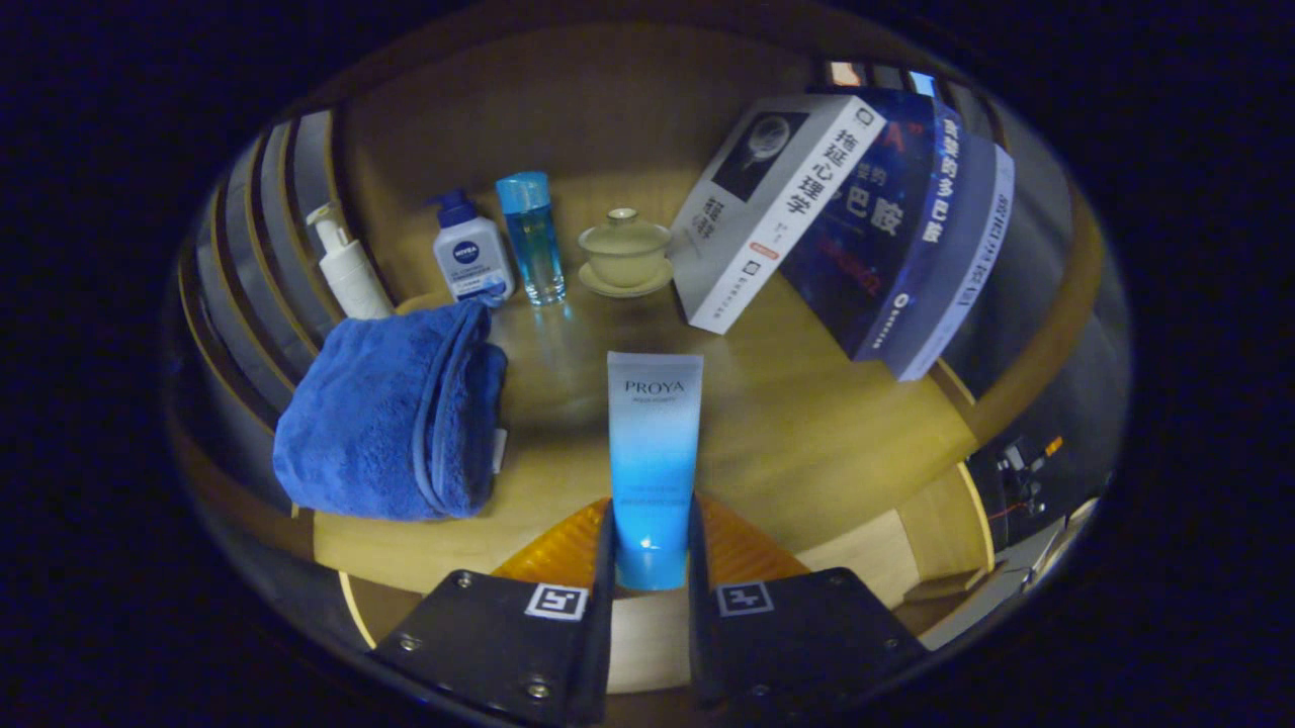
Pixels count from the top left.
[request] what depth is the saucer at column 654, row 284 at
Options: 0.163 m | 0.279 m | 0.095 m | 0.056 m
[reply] 0.279 m
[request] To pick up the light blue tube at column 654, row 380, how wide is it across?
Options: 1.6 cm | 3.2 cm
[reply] 3.2 cm
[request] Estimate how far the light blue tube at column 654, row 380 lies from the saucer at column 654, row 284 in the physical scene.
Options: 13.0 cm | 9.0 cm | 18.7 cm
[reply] 18.7 cm
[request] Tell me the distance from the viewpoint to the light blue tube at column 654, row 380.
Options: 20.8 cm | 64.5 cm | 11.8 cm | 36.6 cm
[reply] 11.8 cm
